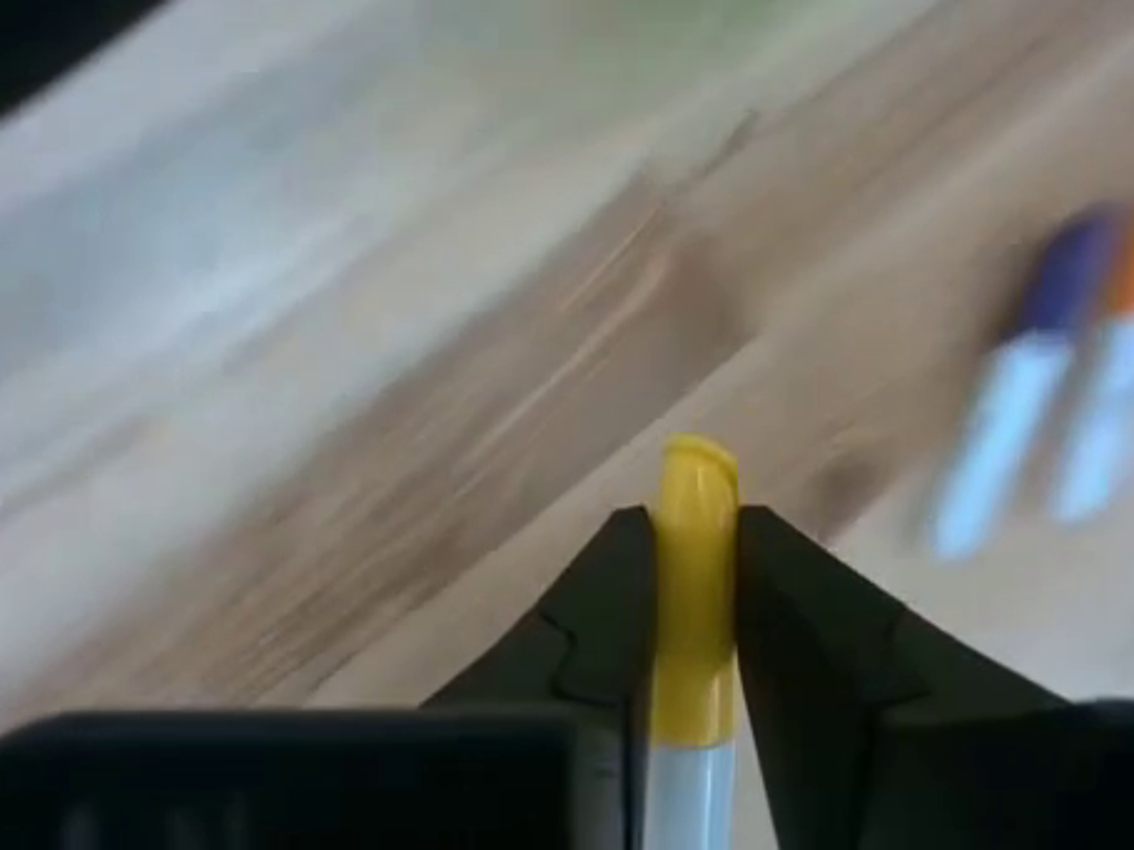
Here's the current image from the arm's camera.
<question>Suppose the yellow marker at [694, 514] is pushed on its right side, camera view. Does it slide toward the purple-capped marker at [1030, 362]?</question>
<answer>no</answer>
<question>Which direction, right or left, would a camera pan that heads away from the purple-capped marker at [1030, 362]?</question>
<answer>left</answer>
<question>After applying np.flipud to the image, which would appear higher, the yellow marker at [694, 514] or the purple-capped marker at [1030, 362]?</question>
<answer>the yellow marker</answer>
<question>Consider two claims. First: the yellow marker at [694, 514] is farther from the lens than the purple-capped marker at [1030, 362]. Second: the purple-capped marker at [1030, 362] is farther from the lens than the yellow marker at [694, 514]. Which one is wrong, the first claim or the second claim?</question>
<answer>the first claim</answer>
